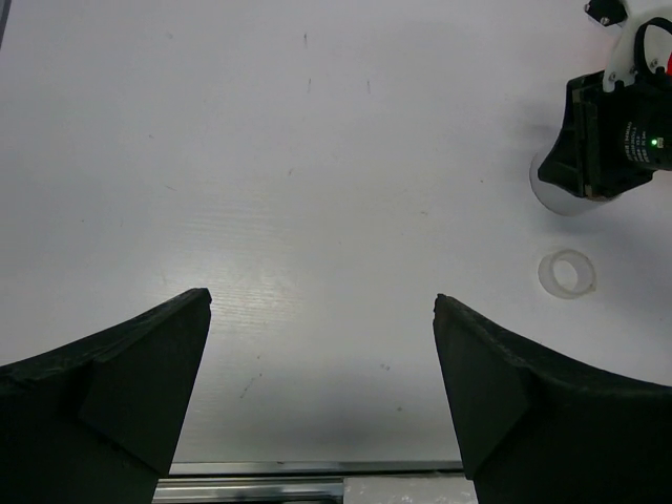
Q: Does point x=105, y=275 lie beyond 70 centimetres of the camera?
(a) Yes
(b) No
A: b
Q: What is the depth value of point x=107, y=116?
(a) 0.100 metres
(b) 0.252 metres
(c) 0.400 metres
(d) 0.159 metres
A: c
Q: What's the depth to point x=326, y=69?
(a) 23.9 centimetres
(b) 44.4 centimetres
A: b
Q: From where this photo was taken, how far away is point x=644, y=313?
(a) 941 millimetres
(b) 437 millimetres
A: b
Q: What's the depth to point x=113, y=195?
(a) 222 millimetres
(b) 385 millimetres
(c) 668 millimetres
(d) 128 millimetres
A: b
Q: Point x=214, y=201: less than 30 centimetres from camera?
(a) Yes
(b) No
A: b
